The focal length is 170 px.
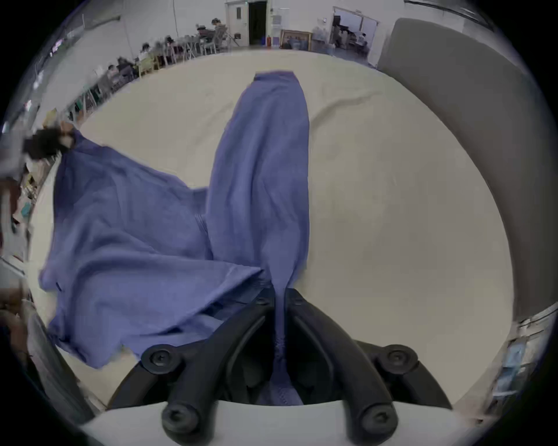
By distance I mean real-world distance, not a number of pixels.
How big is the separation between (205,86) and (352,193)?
40.9cm

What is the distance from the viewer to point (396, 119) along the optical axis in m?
0.259

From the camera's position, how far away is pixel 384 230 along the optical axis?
0.150 m

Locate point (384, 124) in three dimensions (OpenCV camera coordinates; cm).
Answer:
(20.2, -19.0, 23.8)

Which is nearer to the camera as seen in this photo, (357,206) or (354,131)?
(357,206)

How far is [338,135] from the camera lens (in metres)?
0.202

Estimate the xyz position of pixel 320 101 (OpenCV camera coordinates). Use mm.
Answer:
(78, -226, 247)

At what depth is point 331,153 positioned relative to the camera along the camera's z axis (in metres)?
0.183

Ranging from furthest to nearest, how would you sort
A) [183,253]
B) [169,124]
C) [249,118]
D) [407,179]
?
1. [169,124]
2. [407,179]
3. [249,118]
4. [183,253]

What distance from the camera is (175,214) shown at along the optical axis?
0.132 metres

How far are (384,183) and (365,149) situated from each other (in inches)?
2.35

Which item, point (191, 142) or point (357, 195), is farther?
point (191, 142)

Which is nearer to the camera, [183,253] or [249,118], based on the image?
[183,253]

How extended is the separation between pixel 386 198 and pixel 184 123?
310mm

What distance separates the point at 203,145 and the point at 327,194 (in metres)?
0.165

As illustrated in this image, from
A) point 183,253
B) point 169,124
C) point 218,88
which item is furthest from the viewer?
point 218,88

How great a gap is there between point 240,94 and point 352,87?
0.305 meters

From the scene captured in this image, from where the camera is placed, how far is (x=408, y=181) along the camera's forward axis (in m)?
0.176

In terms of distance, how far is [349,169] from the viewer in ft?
0.570

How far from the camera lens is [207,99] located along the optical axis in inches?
9.63

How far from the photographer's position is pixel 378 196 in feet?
0.530

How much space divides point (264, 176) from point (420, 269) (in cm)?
19.4

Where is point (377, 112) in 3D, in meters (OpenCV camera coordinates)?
(0.209, -0.234, 0.257)
